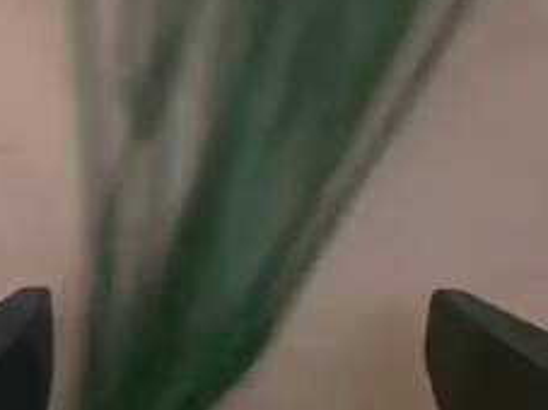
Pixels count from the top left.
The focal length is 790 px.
How much distance separates the camera from the surface at (368, 157) (centimetres)? -> 12.5 cm
Let me check the distance from the surface at (112, 32) to the surface at (68, 278). Give it in centimetres. -> 3.9 cm
Straight-line distance, the surface at (51, 288) to the surface at (356, 124) (centimetres)? -> 5.3 cm
Next, the distance between the surface at (368, 157) and the surface at (544, 321). Give it in centimetres. -> 3.7 cm
Range to the surface at (51, 288) (centimetres)? -> 11.3 cm
At what distance from the camera does the surface at (356, 124) appear (centimetres)? -> 12.5 cm
